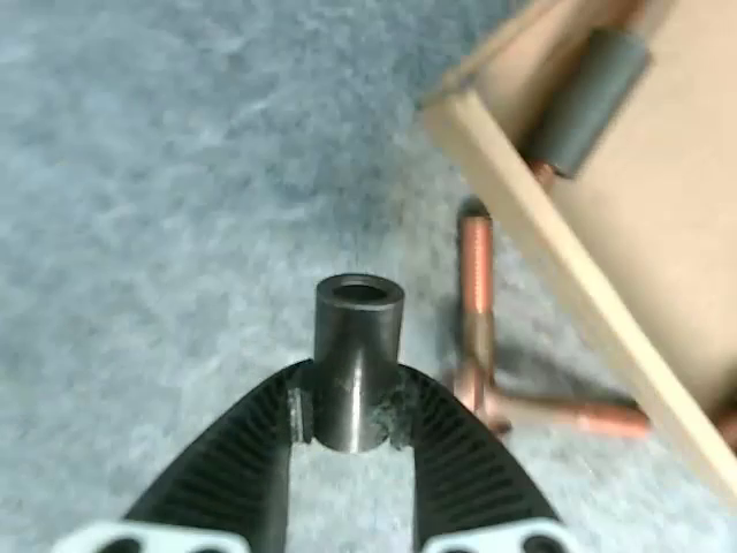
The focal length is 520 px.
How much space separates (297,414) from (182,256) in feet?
0.221

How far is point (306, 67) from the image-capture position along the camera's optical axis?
0.453 feet

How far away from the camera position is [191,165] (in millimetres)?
144

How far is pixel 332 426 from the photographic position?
11.1 centimetres

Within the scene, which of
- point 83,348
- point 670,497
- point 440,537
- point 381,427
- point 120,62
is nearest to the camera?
point 440,537

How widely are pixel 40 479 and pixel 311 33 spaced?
16.4 centimetres

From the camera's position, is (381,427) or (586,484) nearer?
(381,427)

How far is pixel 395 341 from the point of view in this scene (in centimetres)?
11.0

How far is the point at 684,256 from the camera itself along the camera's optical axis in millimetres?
155

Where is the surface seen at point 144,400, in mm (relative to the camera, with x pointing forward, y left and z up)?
(164, 74, -39)

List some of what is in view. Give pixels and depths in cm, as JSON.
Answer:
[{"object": "dark sleeve", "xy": [359, 351], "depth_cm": 10.5}]

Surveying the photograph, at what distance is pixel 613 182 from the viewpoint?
14.8cm

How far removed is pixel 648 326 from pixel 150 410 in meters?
0.158

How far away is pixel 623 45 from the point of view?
12.2 cm

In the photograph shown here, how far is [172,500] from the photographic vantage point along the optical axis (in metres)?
0.080

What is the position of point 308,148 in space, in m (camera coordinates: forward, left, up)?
(0.144, 0.020, 0.036)

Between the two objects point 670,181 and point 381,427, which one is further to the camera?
point 670,181

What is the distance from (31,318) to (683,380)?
0.202 metres
